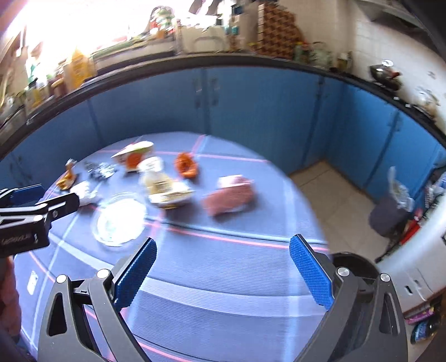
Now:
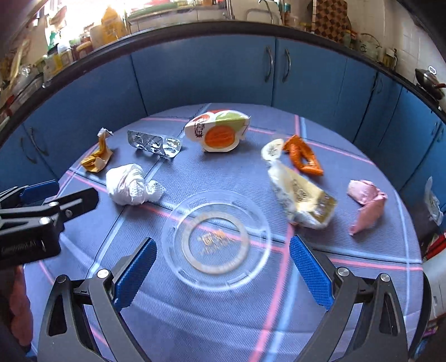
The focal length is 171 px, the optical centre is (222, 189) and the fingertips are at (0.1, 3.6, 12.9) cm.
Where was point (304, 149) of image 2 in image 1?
[187, 160]
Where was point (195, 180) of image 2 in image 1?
[118, 189]
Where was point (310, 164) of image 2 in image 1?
[190, 170]
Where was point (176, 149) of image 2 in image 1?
[112, 171]
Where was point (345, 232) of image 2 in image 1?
[205, 214]
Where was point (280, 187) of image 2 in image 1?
[145, 185]
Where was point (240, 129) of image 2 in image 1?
[148, 154]
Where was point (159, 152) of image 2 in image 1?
[102, 174]
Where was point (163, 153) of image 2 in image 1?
[103, 175]
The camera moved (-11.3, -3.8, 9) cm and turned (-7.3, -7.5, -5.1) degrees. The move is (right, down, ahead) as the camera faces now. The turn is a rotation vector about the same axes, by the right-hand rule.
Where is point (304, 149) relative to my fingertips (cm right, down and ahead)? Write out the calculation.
In image 1: (187, 160)
Lens distortion: too large to triangulate
Estimated depth ≈ 18.9 cm
Right of the camera ≈ 10.0 cm
Down from the camera ≈ -4.9 cm
From the fingertips = (right, down, depth) - fingertips = (10.0, -4.9, 18.9) - (0.1, 3.6, 12.9) = (9.9, -8.5, 6.0) cm
Between the fingers? no
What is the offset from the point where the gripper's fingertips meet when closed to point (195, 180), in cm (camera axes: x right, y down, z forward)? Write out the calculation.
In image 1: (118, 189)
Lens distortion: too large to triangulate
Estimated depth ≈ 18.0 cm
Right of the camera = (x - centre x) · depth / focal length = (195 - 222) · 18.0 / 171 = -2.8 cm
Down from the camera = (y - centre y) · depth / focal length = (180 - 189) · 18.0 / 171 = -0.9 cm
From the fingertips = (right, down, depth) - fingertips = (-2.8, -0.9, 18.0) - (0.1, 3.6, 12.9) = (-2.9, -4.5, 5.1) cm
Between the fingers? no
